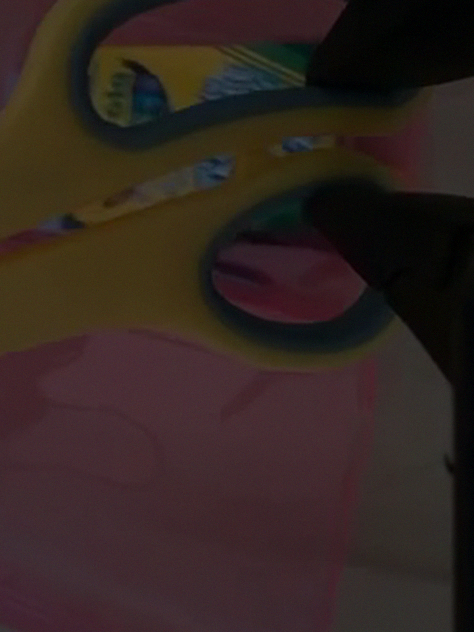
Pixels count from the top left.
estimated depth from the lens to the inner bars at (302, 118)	0.093 metres
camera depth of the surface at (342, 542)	0.266 metres
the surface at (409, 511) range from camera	0.257 metres
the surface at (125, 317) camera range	0.094 metres
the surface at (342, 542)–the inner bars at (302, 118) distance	0.212 metres
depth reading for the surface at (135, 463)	0.289 metres
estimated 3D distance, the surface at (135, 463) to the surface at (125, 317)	0.207 metres
